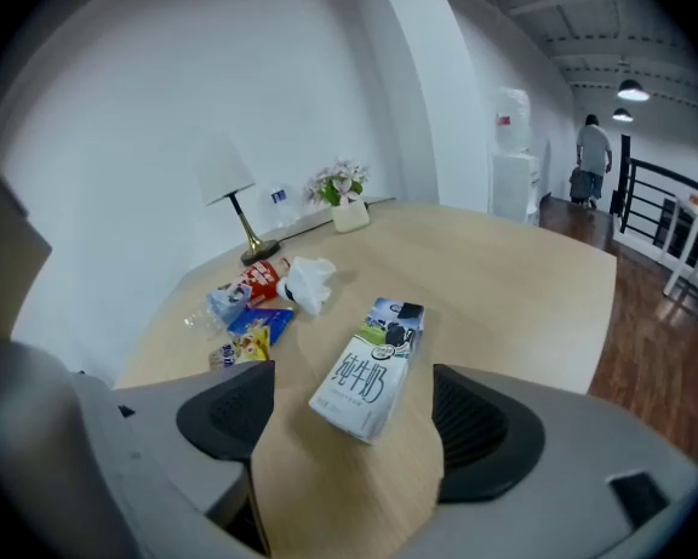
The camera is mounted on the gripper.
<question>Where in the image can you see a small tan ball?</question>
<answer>The camera can't see the small tan ball from here.</answer>
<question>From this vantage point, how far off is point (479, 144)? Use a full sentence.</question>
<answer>The range from the camera to point (479, 144) is 0.778 m.</answer>
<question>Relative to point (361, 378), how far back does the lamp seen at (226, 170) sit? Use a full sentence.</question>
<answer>The difference in camera distance, the lamp seen at (226, 170) minus point (361, 378), is 0.257 m.</answer>
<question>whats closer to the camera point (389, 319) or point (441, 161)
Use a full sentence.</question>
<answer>Checking point (389, 319) against point (441, 161), the one with less depth is point (389, 319).</answer>
